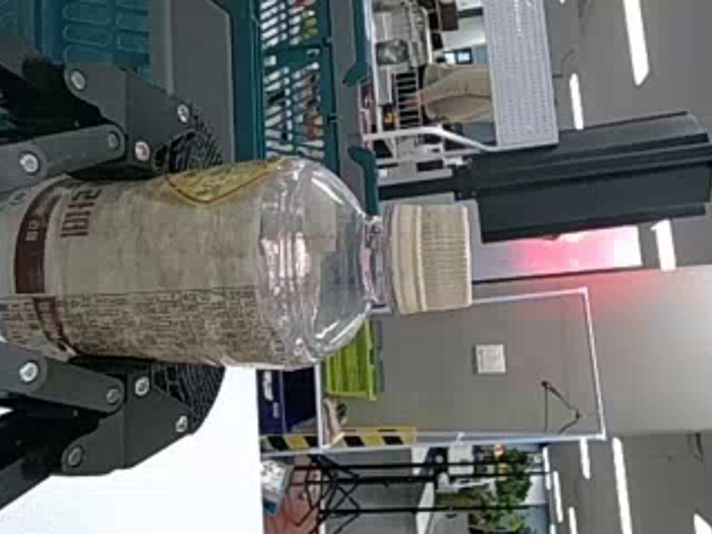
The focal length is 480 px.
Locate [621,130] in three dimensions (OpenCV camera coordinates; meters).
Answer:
(0.855, -0.441, 1.475)

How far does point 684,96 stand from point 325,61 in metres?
3.71

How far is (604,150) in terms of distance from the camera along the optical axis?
4.643 feet

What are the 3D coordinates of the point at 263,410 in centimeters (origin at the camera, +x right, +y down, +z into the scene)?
(-33.3, 52.6, 180.6)

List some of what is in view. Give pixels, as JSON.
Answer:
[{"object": "beige-capped bottle", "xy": [154, 268]}, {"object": "basket", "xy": [241, 90]}]

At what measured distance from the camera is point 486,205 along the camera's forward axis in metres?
1.53

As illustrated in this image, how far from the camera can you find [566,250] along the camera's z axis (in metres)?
2.18

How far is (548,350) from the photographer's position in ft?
6.88

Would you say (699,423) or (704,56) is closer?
(699,423)

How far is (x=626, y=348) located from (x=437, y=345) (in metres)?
0.83

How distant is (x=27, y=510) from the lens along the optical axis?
1.399ft

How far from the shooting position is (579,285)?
2101 millimetres

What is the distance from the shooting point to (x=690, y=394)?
192.4cm

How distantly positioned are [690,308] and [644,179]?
35.45 inches

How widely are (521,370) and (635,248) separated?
769mm

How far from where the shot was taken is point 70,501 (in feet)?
1.52

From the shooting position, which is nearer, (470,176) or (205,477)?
(205,477)
